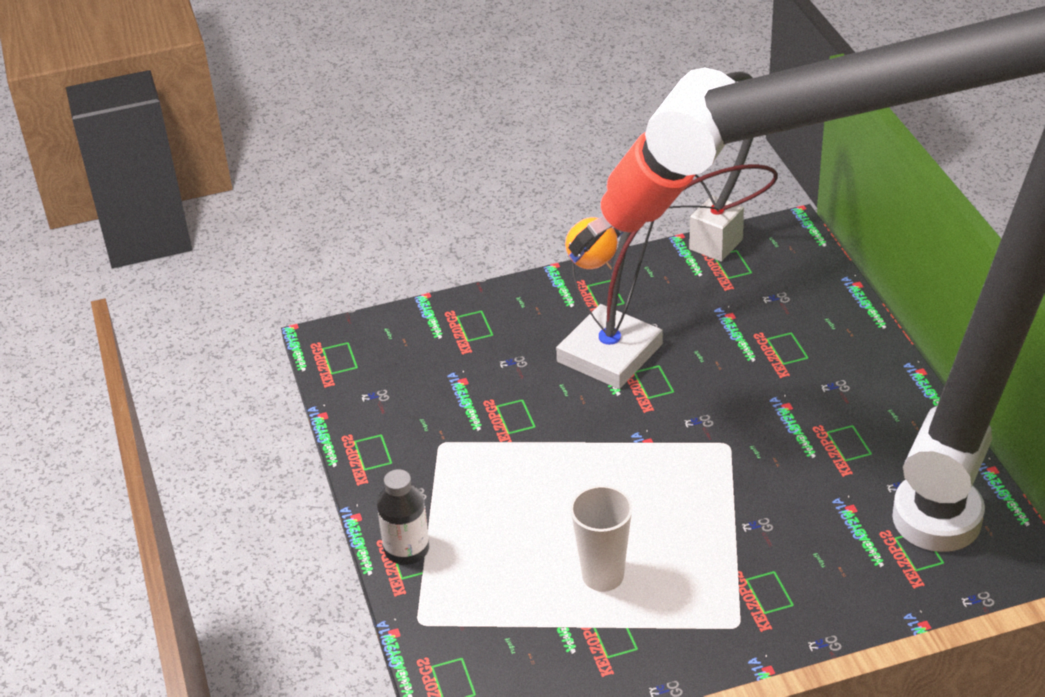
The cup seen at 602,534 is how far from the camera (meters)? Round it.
It's about 1.9 meters away.
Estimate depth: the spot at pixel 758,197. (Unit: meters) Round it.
Somewhere near 3.5 meters.
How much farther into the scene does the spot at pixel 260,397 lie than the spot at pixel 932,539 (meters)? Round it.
Looks like 1.2 meters.
